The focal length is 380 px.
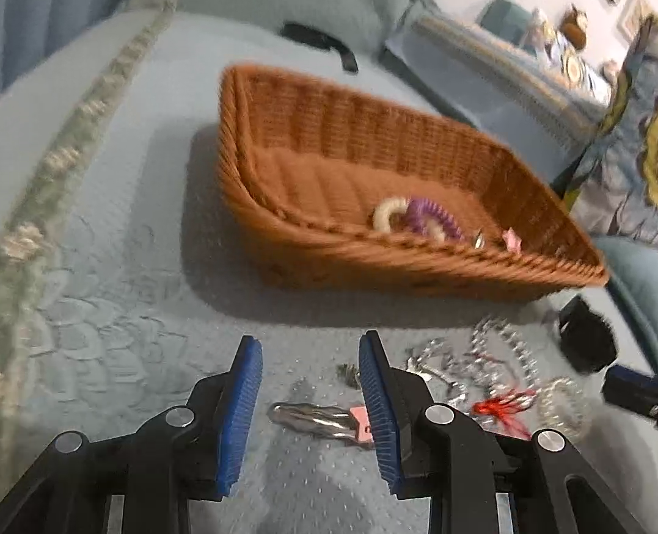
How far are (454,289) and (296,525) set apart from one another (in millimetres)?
164

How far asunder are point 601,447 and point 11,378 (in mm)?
349

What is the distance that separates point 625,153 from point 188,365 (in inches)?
23.19

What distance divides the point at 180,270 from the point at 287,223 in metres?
0.08

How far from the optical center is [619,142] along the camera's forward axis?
0.40 metres

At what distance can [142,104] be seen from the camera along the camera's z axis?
0.29m

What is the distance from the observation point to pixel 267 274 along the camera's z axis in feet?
0.62

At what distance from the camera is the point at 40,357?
120mm

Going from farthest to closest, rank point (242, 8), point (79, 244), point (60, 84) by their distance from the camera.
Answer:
point (242, 8) → point (60, 84) → point (79, 244)

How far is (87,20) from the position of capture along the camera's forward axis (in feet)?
1.72

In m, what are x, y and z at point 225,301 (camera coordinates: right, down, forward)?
(-0.050, 0.017, 0.178)

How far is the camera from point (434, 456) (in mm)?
69

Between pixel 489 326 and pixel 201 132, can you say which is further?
pixel 201 132

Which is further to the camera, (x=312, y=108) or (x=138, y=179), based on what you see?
(x=312, y=108)

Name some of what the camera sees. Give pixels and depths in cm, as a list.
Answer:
- hair clip [312,419]: 14.9 cm

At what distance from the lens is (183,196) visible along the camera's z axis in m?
0.22

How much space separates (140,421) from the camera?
12.3cm

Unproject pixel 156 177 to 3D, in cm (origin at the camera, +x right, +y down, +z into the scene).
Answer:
(-11.3, -5.8, 22.5)
